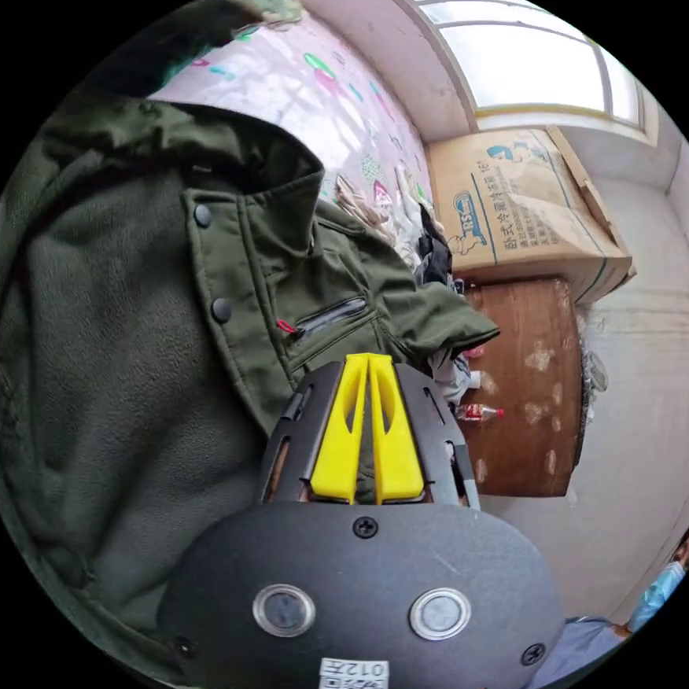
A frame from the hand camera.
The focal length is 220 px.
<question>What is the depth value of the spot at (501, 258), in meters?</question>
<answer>approximately 0.897 m</answer>
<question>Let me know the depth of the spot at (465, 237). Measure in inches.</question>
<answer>approximately 39.7 in</answer>
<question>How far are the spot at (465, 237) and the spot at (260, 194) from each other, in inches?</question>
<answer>approximately 45.8 in</answer>
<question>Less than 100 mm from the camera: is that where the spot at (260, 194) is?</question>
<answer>no</answer>
